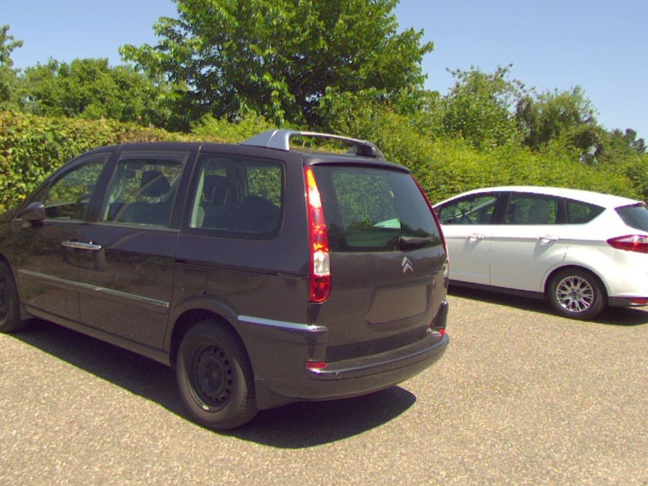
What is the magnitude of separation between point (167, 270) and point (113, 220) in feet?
2.57

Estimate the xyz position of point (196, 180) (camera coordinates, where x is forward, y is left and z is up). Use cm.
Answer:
(415, 84, 39)

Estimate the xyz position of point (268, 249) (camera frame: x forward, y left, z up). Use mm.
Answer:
(3647, 319, -34)

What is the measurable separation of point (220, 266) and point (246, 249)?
218 millimetres

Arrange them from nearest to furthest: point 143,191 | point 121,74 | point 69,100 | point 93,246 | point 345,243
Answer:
point 345,243 < point 93,246 < point 143,191 < point 69,100 < point 121,74

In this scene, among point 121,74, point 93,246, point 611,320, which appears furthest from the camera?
point 121,74

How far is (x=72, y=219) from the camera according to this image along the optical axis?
189 inches

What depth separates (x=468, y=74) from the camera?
35.2 m

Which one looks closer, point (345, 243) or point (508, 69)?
point (345, 243)

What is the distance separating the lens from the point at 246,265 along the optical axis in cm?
374

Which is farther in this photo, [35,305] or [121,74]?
[121,74]

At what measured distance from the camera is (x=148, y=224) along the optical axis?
4265 millimetres

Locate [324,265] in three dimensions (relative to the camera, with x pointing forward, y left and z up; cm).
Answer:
(366, 1, -12)

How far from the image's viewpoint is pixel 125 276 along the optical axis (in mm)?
4358

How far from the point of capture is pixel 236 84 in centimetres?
2307

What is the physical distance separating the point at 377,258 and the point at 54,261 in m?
2.63

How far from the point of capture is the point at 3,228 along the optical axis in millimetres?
5511

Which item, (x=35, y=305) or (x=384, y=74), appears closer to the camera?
(x=35, y=305)

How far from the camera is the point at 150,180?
15.8 feet

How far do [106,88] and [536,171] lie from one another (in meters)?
24.7

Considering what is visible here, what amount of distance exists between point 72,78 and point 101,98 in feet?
8.77

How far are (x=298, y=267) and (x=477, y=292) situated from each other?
6916 millimetres

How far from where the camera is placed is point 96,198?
4722 mm
